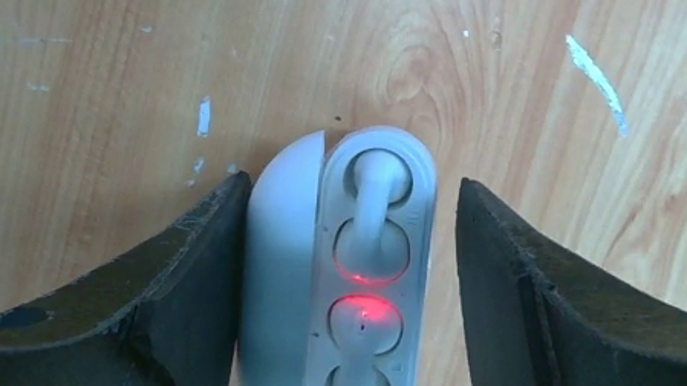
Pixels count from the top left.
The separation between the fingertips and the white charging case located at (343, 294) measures 0.023m.
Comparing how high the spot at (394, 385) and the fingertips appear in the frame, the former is lower.
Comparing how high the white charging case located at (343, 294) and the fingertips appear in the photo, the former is lower.
